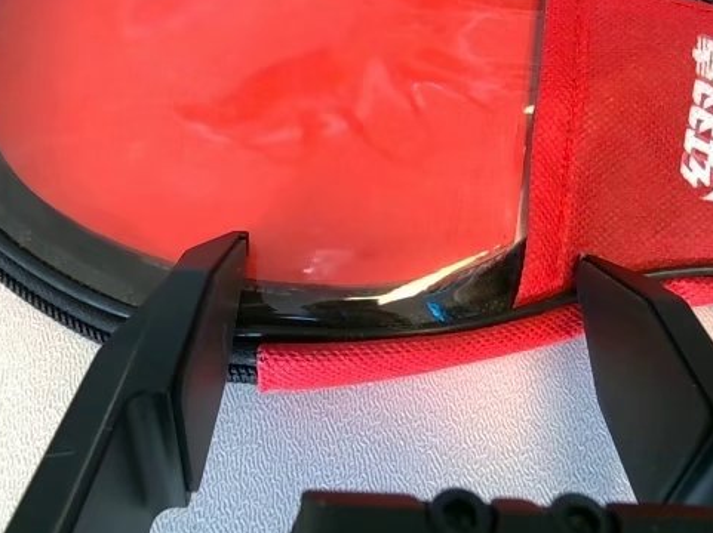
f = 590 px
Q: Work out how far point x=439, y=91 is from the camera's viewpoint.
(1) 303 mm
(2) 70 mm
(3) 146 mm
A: 3
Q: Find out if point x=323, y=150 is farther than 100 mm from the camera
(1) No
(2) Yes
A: 2
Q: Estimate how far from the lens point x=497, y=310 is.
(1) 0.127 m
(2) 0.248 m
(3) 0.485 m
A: 1
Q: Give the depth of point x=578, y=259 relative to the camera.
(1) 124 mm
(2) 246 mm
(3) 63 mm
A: 1
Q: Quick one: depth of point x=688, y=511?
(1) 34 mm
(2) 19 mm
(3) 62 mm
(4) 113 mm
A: 3
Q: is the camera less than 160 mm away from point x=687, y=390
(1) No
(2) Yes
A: 2
